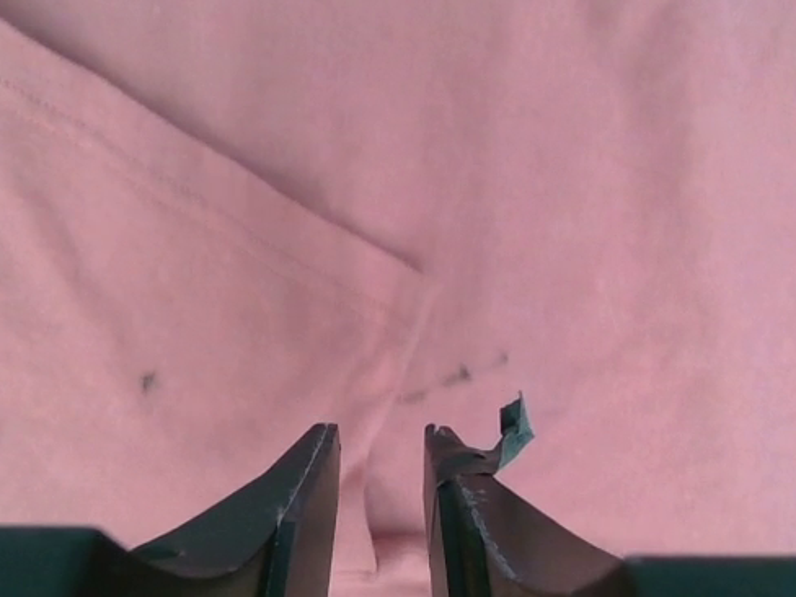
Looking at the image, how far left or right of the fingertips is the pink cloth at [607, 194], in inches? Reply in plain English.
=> 2.7 inches to the right, approximately.
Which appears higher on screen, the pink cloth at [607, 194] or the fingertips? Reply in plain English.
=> In the photo, the pink cloth at [607, 194] appears higher than the fingertips.
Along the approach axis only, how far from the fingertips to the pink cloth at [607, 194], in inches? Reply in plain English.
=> Still 3.3 inches.
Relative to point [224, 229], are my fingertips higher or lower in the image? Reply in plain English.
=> In the image, the fingertips appear lower than point [224, 229].
